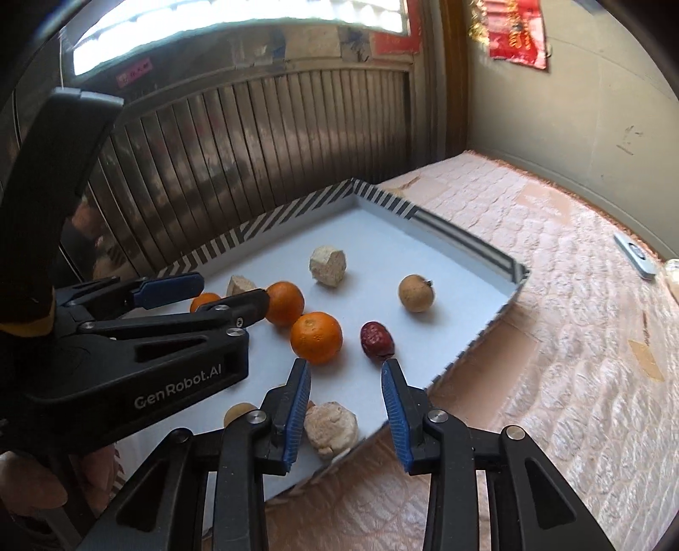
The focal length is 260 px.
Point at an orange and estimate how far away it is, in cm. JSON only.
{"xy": [317, 332], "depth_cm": 15.7}
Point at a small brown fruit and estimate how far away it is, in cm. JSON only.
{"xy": [416, 291], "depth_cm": 17.4}
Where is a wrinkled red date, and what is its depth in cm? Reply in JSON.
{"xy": [376, 339], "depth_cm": 15.9}
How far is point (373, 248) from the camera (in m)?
0.249
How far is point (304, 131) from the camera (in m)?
0.356
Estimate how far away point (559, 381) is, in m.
0.134
